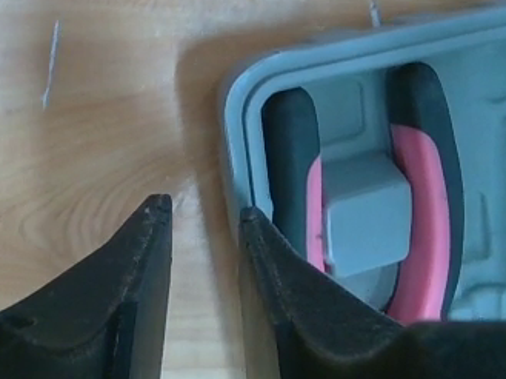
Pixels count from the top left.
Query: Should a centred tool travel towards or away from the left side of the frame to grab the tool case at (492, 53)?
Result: away from
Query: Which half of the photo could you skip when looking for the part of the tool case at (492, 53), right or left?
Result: left
